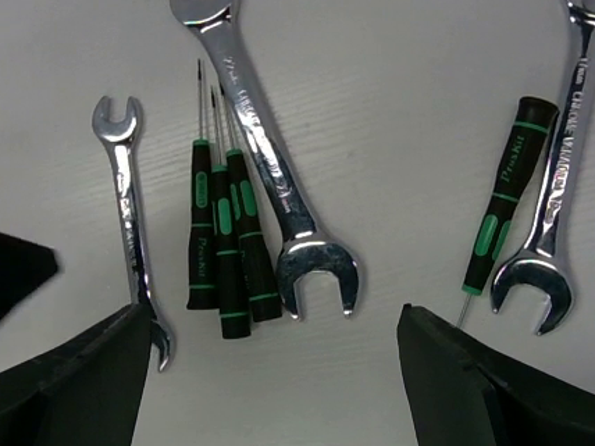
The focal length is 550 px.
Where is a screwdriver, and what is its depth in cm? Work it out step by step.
Position in the image: (537, 114)
Edges: (476, 295), (541, 98)
Apparent size = sqrt((541 - 476)**2 + (295 - 98)**2) = 207 px
Physical size ~ 9.7 cm
Depth = focal length * physical size / apparent size = 550 * 9.7 / 207 = 25.8 cm
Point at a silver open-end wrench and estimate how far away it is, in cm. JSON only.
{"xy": [117, 135], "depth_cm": 33.8}
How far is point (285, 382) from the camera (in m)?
0.30
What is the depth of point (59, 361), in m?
0.10
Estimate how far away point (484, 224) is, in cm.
26.4
